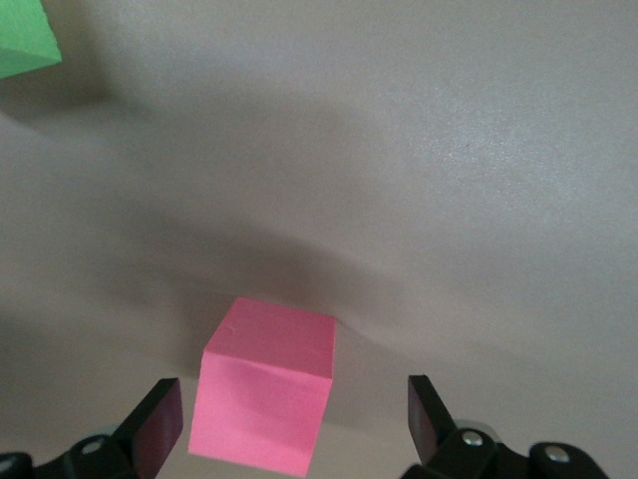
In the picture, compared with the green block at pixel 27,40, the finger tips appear lower.
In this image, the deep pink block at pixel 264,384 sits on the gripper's left.
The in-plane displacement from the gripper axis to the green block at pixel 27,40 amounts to 0.13 m left and 0.15 m up.
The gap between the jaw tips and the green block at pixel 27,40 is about 0.20 m.
